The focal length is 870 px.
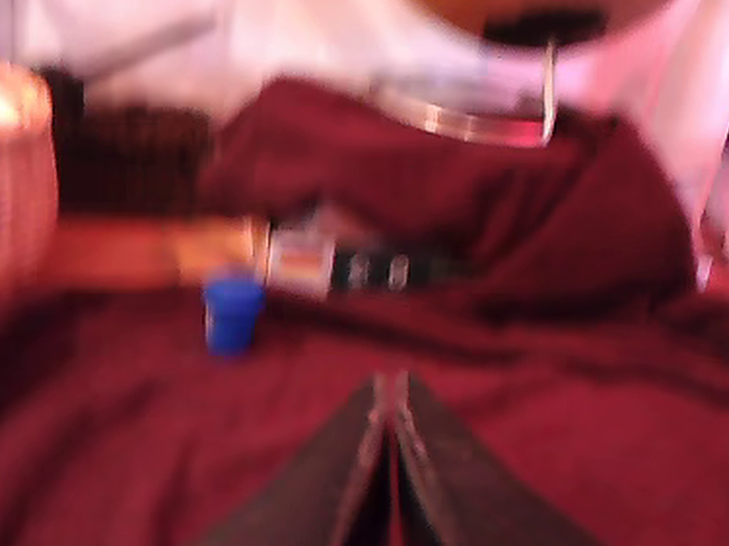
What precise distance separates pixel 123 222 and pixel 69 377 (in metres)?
0.226

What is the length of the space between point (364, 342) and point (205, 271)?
137 millimetres

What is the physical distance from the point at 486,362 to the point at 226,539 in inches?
17.90

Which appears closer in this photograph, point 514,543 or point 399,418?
point 514,543

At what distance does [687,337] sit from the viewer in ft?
1.854

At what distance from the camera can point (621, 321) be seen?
0.566 metres

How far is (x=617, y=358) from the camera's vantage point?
54.3cm

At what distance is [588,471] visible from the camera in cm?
45.2

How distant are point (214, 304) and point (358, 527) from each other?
397 mm

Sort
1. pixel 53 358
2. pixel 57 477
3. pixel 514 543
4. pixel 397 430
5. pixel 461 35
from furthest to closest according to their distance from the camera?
pixel 461 35
pixel 53 358
pixel 57 477
pixel 397 430
pixel 514 543

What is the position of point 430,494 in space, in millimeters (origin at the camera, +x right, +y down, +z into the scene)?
(7, 23, 93)

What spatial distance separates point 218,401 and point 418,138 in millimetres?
201

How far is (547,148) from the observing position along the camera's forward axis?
557mm

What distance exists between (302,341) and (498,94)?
0.911 ft

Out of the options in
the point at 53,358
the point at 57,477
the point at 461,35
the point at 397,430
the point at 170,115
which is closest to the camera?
the point at 397,430

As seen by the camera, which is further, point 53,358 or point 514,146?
point 514,146

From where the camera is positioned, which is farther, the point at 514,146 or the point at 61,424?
the point at 514,146

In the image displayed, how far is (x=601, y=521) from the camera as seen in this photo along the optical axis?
41.9 cm

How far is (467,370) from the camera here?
52.2 centimetres

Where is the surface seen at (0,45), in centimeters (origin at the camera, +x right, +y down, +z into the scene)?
(-26.5, -16.6, 62.9)

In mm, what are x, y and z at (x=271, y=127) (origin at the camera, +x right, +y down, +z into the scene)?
(-58, -90, 537)

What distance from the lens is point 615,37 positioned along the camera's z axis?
0.583 metres

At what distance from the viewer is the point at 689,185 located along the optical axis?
807 millimetres
